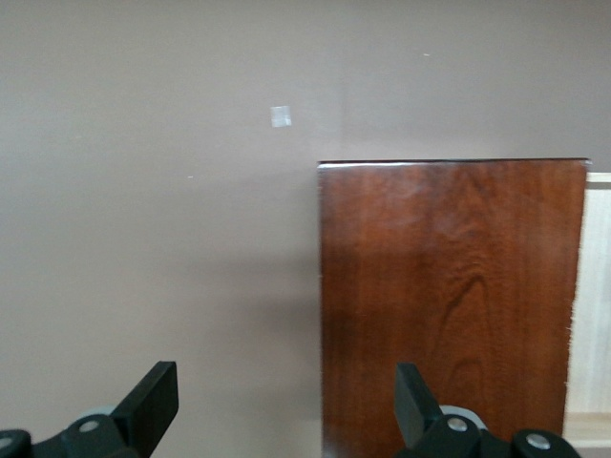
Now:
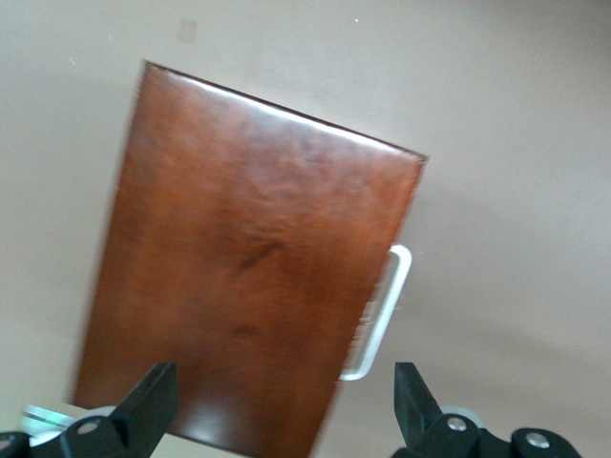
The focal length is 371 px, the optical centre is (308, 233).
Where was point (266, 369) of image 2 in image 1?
[495, 392]
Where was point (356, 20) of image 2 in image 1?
[426, 54]
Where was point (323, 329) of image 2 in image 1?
[537, 340]
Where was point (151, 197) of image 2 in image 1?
[354, 273]
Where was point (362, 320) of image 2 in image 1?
[573, 319]
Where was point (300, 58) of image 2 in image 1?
[386, 104]
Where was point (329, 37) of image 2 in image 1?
[407, 77]
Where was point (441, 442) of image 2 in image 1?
on the gripper
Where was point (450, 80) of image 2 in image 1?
[528, 75]
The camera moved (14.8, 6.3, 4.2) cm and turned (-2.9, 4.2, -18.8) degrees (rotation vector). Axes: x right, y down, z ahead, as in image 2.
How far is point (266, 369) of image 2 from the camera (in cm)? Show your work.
Same point in image 1: (495, 392)
Lens distortion: small
With the camera's turn undone = (495, 392) rotated by (2.9, -4.2, 18.8) degrees = (404, 411)
Parallax in x = 404 − 266 = 138 px
Pixels from centre = 404 − 308 = 96 px
Depth = (focal length × move right − pixels from centre × move ahead) / parallax = (371 × 14.8 − 96 × 4.2) / 138 = (5490.8 − 403.2) / 138 = 5087.6 / 138 = 36.9 cm
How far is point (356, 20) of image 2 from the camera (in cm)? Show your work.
Same point in image 1: (426, 54)
Lens distortion: small
With the camera's turn undone = (426, 54) rotated by (2.9, -4.2, 18.8) degrees = (453, 79)
Parallax in x = 453 − 356 = 97 px
Pixels from centre = 453 − 308 = 145 px
Depth = (focal length × move right − pixels from centre × move ahead) / parallax = (371 × 14.8 − 145 × 4.2) / 97 = (5490.8 − 609) / 97 = 4881.8 / 97 = 50.3 cm
